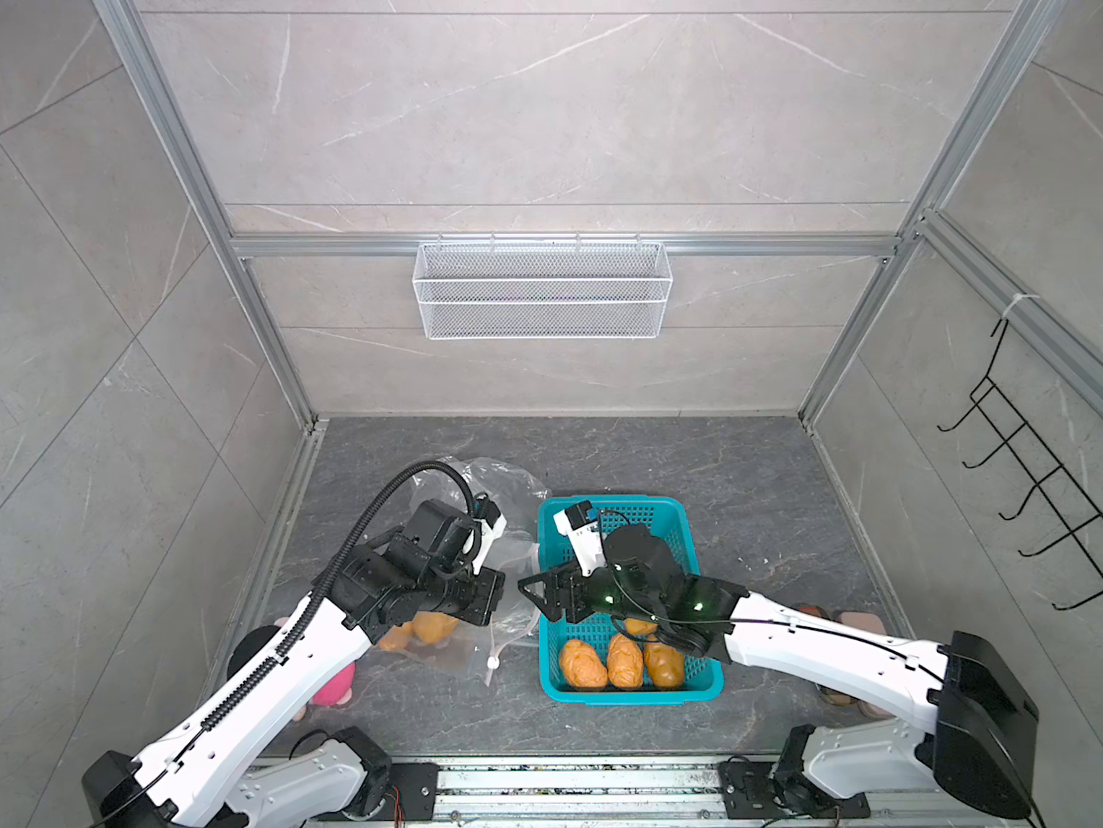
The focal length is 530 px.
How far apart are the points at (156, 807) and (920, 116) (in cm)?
123.1
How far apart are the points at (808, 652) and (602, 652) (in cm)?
38.5
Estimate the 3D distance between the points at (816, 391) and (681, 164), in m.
0.64
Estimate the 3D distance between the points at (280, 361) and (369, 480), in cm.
31.2
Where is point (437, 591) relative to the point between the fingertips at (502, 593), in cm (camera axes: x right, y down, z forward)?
-6.1, -4.1, -15.5
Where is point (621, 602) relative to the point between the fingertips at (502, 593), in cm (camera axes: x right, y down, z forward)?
15.0, -1.2, -9.1
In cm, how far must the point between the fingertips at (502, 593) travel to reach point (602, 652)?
21.5
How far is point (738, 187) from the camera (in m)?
0.88
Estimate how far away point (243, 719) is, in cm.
41.7
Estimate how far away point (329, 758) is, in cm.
61.4
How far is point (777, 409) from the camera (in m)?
1.28
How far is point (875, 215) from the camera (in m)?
0.92
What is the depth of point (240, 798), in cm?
48.3
